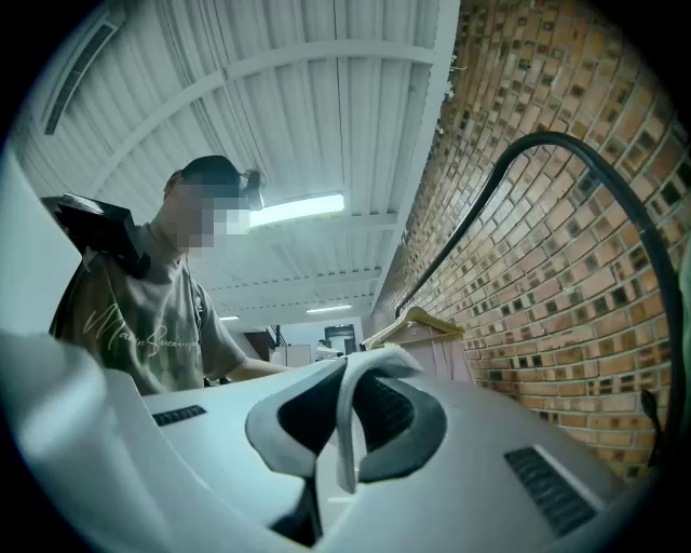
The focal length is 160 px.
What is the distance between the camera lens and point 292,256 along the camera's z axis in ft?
8.30

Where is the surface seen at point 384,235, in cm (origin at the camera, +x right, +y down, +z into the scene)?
(55.6, -63.9, 240.6)

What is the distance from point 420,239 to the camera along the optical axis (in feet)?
4.38

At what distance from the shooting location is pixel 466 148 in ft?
1.94

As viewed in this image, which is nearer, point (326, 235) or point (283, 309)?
point (326, 235)

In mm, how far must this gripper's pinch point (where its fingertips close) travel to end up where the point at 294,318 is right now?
4791

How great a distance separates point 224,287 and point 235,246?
1.59 m

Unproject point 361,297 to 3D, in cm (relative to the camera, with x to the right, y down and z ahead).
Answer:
(35.5, 54.6, 448.8)

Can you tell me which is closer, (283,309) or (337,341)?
(283,309)

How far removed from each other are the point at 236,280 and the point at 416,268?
3.20 meters

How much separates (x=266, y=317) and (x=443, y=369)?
4740 mm

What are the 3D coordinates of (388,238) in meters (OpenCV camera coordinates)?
(0.619, -0.620, 2.458)

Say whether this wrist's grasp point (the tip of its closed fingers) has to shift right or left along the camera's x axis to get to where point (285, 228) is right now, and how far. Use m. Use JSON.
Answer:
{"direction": "left", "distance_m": 0.794}

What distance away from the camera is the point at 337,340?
5.20 metres

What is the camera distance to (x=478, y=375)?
0.70 m

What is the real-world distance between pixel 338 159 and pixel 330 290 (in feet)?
9.34

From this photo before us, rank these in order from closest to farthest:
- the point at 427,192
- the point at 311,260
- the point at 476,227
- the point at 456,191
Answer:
the point at 476,227
the point at 456,191
the point at 427,192
the point at 311,260

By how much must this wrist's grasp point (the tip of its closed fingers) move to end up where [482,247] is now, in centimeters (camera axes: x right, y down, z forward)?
(67.8, -20.4, 57.1)

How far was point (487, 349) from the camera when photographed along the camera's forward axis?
2.177 ft

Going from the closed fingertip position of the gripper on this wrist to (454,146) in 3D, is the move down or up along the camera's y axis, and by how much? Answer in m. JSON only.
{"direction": "up", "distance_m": 0.800}

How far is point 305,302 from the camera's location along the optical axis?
4.32m

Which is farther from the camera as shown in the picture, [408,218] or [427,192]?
[408,218]

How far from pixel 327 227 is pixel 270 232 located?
749 mm

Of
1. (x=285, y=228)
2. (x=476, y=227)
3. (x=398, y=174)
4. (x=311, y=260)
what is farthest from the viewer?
(x=311, y=260)

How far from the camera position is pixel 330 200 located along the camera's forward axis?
1.28 meters

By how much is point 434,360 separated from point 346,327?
15.763 ft

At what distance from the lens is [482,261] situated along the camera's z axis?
27.25 inches
